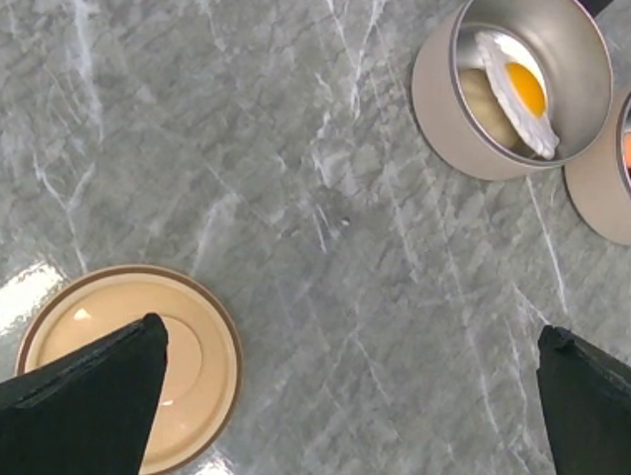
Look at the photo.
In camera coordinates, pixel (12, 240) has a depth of 13.8 inches.
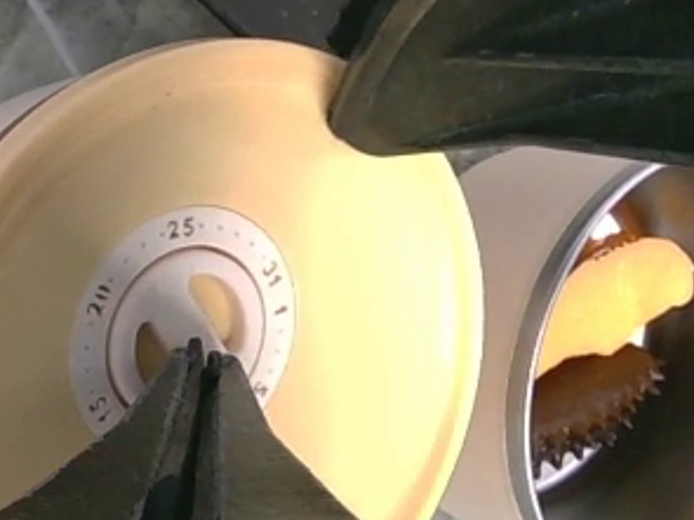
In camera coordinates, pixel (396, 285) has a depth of 6.7 inches.
